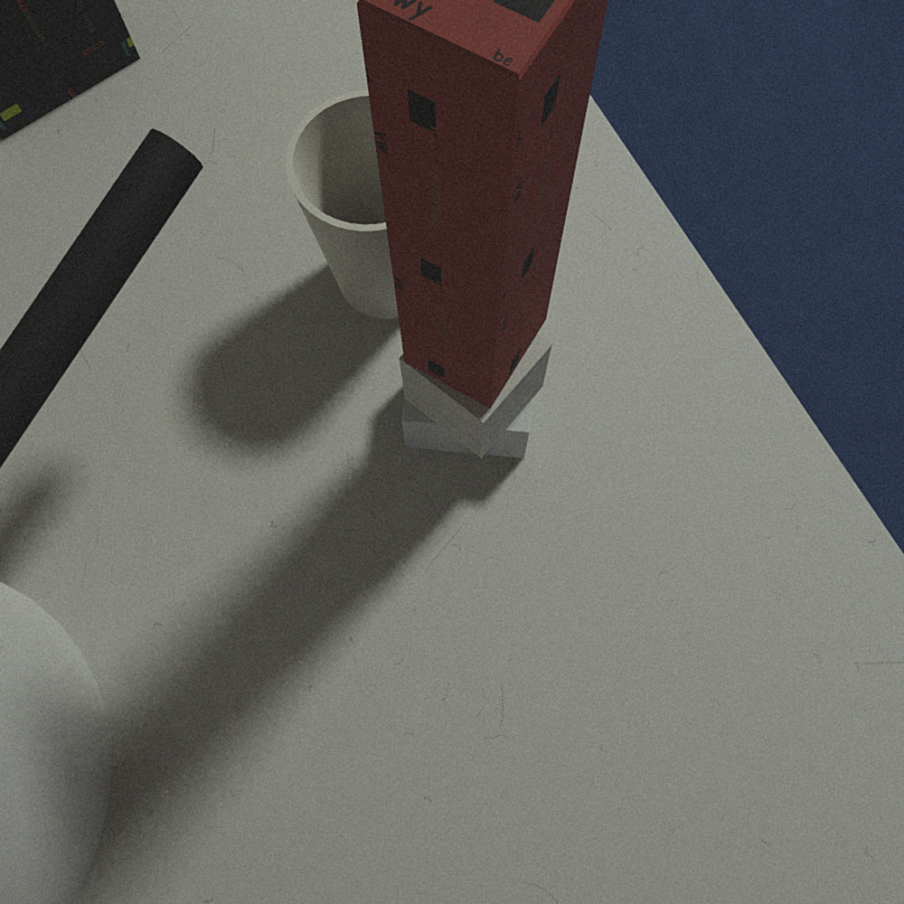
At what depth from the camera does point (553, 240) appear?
30.9 cm

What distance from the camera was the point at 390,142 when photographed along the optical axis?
23.9cm

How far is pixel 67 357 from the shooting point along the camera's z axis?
13.02 inches

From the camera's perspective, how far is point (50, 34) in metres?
0.472

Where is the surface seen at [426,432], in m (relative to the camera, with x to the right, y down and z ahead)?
(-0.012, -0.009, 0.423)

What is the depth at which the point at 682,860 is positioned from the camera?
1.270ft

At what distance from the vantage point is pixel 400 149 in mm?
239

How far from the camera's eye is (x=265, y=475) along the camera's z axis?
44.2 centimetres

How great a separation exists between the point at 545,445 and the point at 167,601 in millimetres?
189

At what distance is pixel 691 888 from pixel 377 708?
149mm

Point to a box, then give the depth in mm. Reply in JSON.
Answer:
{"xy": [476, 169], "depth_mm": 228}

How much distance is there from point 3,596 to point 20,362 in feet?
0.345

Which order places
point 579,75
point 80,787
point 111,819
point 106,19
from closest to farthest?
1. point 579,75
2. point 80,787
3. point 111,819
4. point 106,19

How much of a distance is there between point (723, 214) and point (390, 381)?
0.452 metres

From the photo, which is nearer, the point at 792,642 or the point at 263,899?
the point at 263,899

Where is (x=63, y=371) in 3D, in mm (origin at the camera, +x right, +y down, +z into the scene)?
(-139, -29, 334)

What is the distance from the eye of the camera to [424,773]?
15.70 inches

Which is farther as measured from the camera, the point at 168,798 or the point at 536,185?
the point at 168,798
